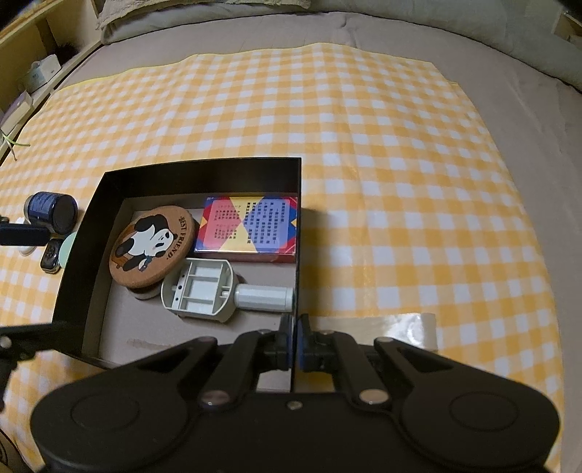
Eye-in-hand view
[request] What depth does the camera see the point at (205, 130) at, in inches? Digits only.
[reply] 12.8
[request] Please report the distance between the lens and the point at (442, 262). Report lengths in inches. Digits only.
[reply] 9.3
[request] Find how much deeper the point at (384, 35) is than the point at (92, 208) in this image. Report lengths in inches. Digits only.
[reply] 11.5
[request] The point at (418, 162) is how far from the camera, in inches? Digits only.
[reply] 11.5
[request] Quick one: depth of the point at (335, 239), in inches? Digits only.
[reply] 9.7
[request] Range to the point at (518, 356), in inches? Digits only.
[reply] 7.5
